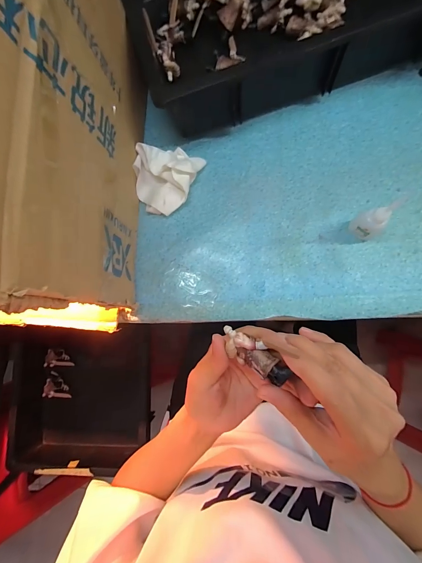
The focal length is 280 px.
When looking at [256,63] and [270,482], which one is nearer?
[270,482]

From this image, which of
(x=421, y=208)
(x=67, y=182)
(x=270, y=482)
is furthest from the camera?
(x=421, y=208)

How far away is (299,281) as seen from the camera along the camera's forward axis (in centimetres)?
36.9

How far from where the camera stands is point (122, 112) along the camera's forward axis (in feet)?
1.100

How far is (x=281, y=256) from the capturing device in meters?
0.375

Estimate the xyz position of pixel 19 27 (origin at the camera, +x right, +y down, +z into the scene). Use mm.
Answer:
(-125, -165, 179)

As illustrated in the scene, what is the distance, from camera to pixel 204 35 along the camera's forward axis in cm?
41.3

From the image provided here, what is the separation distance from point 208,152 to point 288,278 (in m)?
0.218

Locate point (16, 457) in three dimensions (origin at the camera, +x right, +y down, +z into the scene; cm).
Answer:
(-43.8, 39.7, 62.0)

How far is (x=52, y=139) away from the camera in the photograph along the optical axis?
208mm

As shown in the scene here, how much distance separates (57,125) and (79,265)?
0.360ft

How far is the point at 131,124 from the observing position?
1.215 ft

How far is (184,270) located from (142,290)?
0.066 metres

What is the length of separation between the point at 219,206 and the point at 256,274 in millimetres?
110

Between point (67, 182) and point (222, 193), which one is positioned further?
point (222, 193)

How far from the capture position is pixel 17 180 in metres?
0.177

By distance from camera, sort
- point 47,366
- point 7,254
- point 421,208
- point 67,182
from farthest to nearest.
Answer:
point 47,366 > point 421,208 > point 67,182 > point 7,254

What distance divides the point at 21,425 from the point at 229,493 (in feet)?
1.954

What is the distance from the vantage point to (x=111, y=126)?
0.303 metres

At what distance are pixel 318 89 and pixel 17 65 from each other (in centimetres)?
37.1

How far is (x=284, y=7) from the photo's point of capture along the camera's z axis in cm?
39.0

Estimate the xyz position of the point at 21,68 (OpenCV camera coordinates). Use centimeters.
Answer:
(-12.4, -13.9, 18.0)

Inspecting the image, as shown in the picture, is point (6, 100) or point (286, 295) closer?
point (6, 100)
